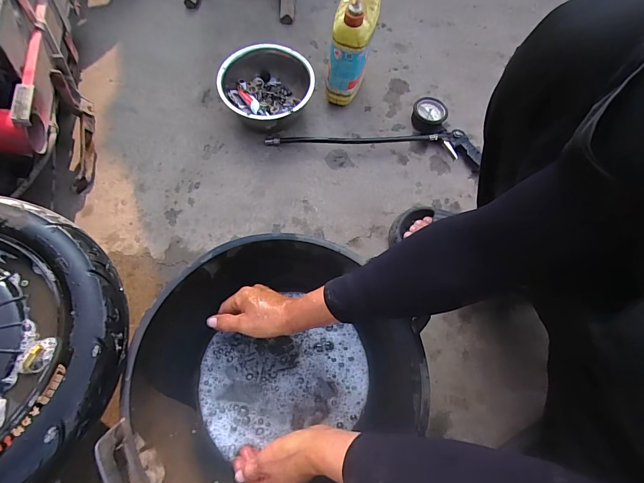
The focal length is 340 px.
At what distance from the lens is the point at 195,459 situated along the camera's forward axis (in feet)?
1.53

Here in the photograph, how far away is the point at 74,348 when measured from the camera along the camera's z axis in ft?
1.25

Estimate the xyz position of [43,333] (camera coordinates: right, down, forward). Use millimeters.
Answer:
(-311, 103, 382)

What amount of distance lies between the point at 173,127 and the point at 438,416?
726 millimetres

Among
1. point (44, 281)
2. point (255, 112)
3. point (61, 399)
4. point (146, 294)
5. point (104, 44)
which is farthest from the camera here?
point (104, 44)

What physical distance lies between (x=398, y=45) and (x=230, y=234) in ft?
2.06

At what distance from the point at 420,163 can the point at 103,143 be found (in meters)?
0.64

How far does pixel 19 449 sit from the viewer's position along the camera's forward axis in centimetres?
33.4

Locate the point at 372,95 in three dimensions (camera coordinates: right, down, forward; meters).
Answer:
(0.113, -0.331, 0.776)

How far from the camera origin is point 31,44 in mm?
509

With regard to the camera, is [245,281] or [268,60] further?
[268,60]

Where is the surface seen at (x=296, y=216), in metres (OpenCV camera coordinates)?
(-0.049, -0.048, 0.657)

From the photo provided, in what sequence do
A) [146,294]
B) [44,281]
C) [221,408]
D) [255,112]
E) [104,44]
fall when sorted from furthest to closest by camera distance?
[104,44] → [255,112] → [146,294] → [221,408] → [44,281]

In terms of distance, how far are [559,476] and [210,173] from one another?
0.65 meters

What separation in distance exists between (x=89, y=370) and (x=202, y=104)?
0.56 meters

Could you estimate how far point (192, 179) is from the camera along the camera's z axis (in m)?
0.66

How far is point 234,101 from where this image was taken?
66.8 centimetres

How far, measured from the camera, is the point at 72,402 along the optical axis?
36.1 centimetres

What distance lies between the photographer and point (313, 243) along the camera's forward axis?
50.0cm

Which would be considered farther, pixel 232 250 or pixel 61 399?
pixel 232 250

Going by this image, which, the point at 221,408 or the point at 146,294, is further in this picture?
the point at 146,294

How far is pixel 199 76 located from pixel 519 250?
72.0 centimetres

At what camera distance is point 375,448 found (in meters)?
0.36
